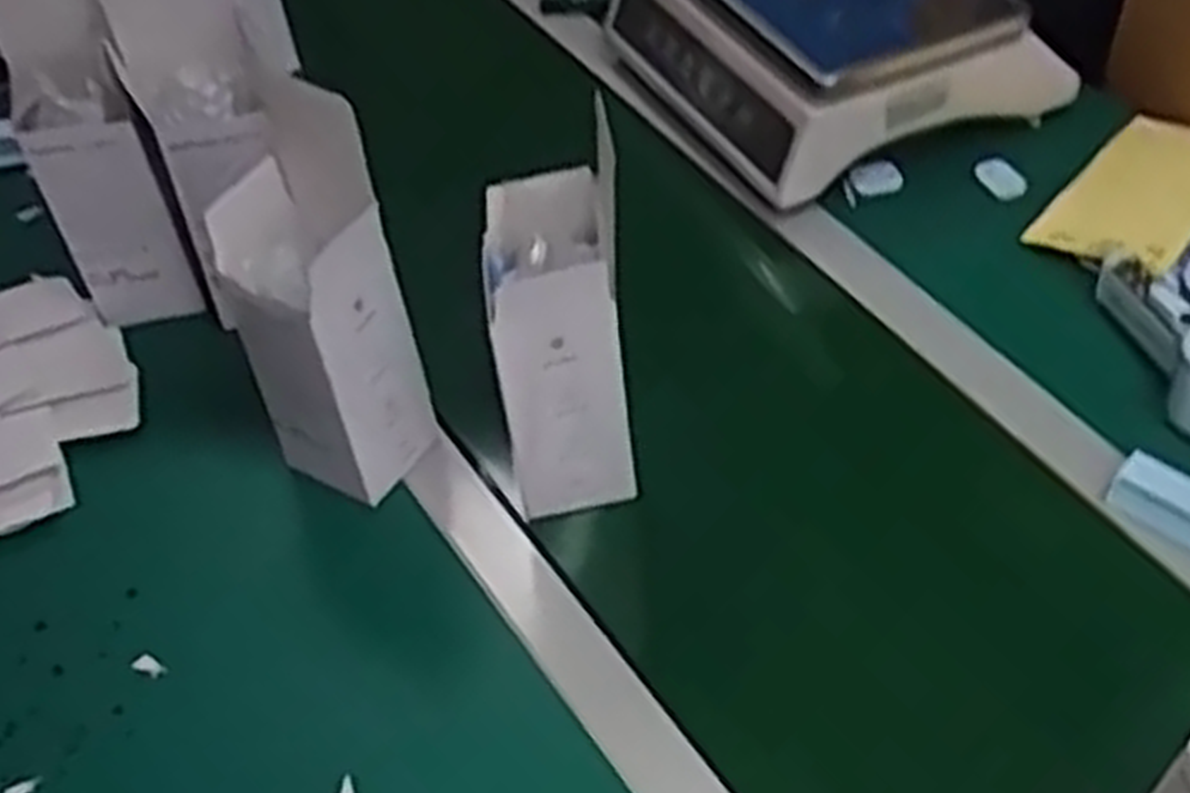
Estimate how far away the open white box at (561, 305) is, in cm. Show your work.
Edges: (596, 90), (623, 502)
Actual size ≈ 24.4 cm
Size in the image = √((623 − 596)² + (502 − 90)²) = 413 px
Focal length ≈ 1290 px
Depth = focal length × actual size / size in the image = 1290 × 24.4 / 413 = 76.2 cm
